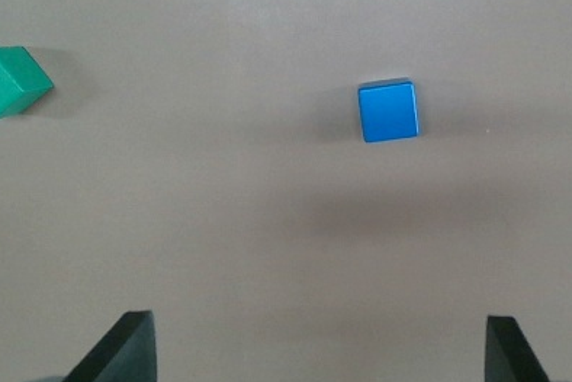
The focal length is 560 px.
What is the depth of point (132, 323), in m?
0.139
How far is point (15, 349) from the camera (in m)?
0.602
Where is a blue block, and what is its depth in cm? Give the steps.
Location: (385, 102)
Endpoints: (385, 80), (391, 139)
Size in pixels = sqrt((391 - 385)**2 + (139 - 80)**2) = 59 px
True size ~ 5.3 cm
Depth = focal length * true size / size in pixels = 560 * 5.3 / 59 = 50.3 cm
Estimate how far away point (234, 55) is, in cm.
54.2
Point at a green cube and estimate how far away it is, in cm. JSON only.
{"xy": [5, 80], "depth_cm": 49.5}
